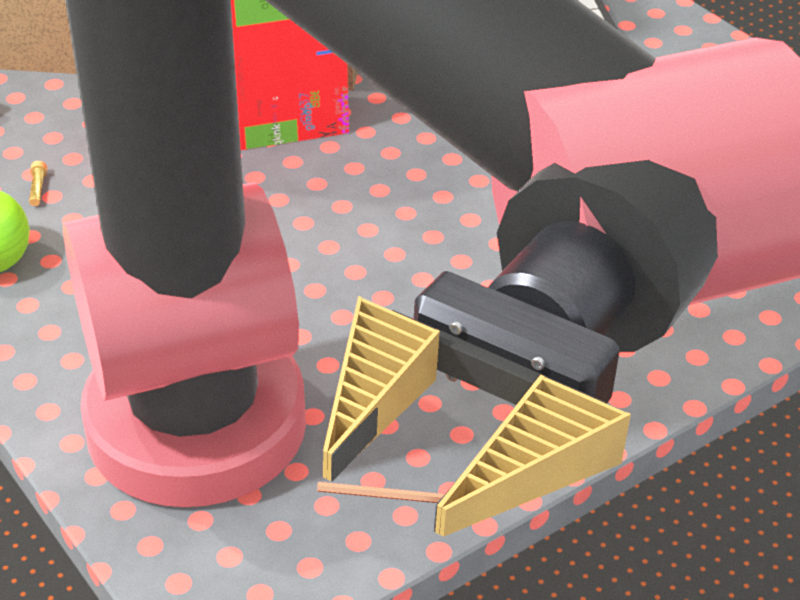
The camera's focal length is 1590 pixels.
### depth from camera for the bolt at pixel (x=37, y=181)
Around 119.1 cm

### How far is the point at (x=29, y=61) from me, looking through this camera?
Around 131.4 cm

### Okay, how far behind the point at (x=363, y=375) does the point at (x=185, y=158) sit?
Around 25.5 cm

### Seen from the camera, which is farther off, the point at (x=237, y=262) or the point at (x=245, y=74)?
The point at (x=245, y=74)

